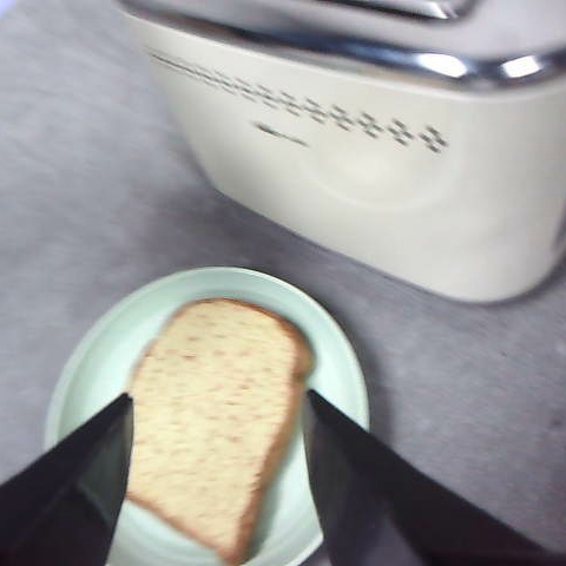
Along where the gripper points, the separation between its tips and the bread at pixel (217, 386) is 18.2 cm.
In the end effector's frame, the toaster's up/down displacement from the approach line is 5.0 cm up.
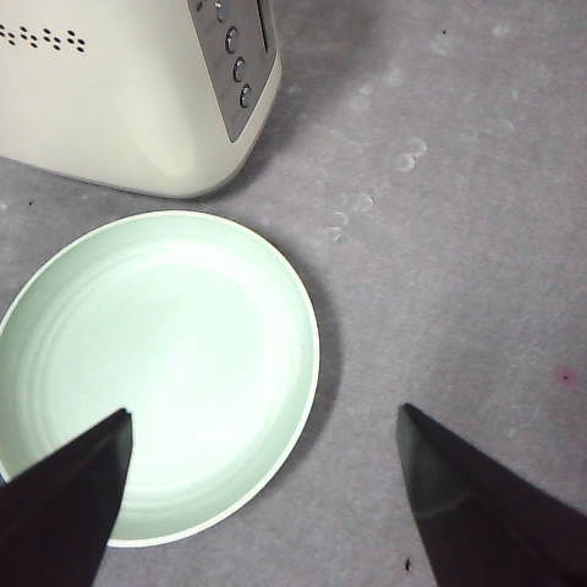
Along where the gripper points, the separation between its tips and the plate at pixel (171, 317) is 22.2 cm.
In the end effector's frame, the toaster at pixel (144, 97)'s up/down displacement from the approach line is 6.2 cm up.
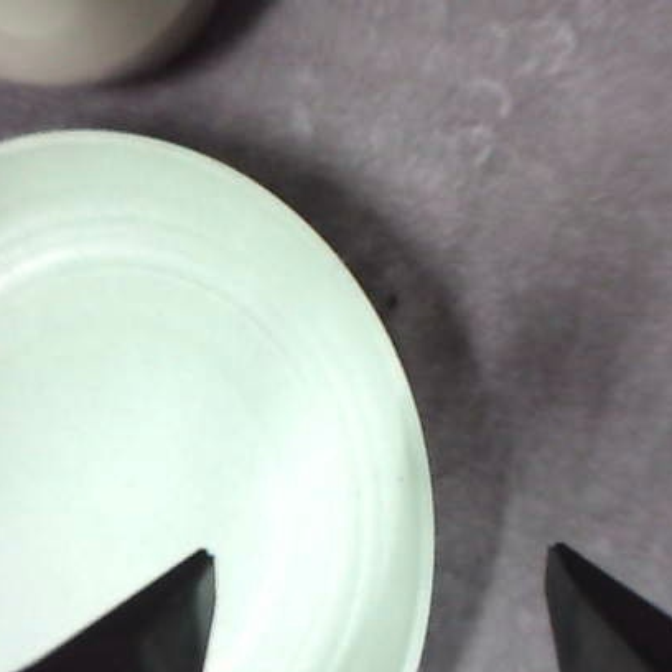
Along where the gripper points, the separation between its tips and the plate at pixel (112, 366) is 9.6 cm.
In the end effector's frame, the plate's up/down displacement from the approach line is 0.3 cm up.
